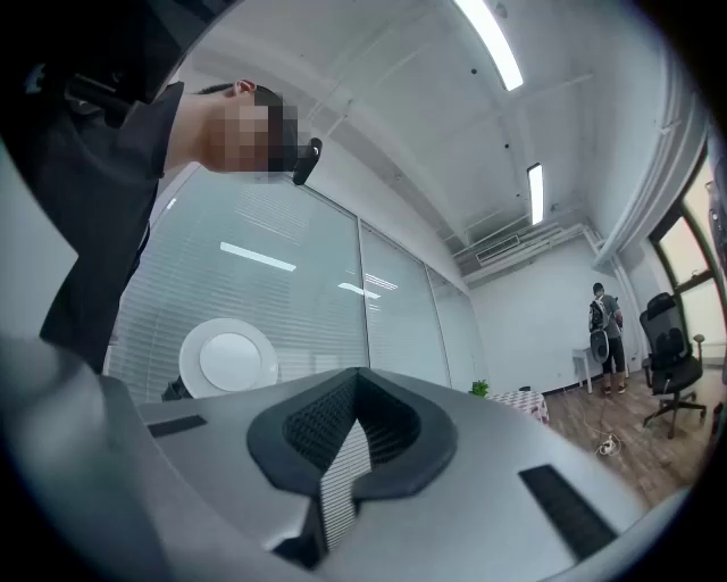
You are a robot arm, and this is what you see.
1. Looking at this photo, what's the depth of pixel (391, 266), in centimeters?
148.6 cm
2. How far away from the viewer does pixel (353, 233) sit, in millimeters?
1269 mm
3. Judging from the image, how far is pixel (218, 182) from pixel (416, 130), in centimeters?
208.8 cm
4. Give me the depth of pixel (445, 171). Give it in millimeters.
2015 mm
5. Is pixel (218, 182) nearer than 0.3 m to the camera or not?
no
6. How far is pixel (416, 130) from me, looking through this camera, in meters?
1.548 m
